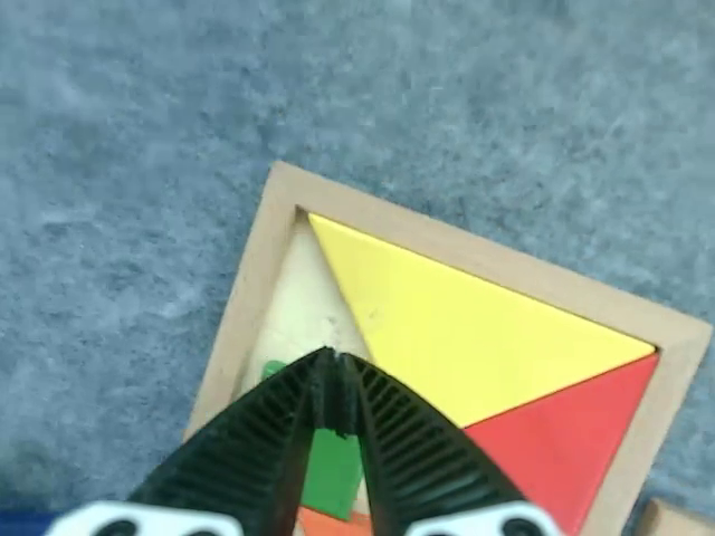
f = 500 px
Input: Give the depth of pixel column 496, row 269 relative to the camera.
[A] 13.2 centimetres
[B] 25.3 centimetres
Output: A
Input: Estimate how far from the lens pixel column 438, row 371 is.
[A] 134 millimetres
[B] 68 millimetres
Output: A
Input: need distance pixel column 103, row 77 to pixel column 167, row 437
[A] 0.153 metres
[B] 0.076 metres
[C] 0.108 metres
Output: C
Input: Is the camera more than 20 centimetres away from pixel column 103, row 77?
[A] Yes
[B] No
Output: B
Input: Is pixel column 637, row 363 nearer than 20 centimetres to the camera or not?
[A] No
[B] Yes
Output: B
